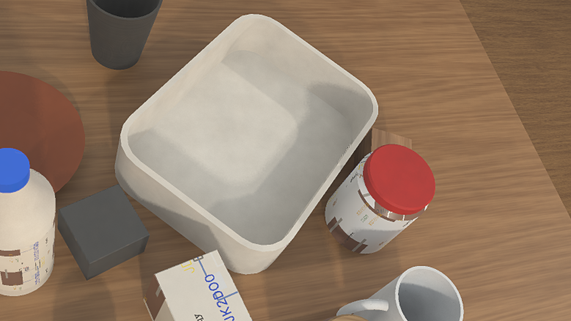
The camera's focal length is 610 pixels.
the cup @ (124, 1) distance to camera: 722 millimetres
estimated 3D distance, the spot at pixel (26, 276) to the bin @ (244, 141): 296 millimetres
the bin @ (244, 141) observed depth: 738 millimetres
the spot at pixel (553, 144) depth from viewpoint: 2176 millimetres
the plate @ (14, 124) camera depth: 654 millimetres
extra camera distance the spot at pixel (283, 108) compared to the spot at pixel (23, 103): 117 millimetres
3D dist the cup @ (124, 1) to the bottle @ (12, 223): 354 millimetres
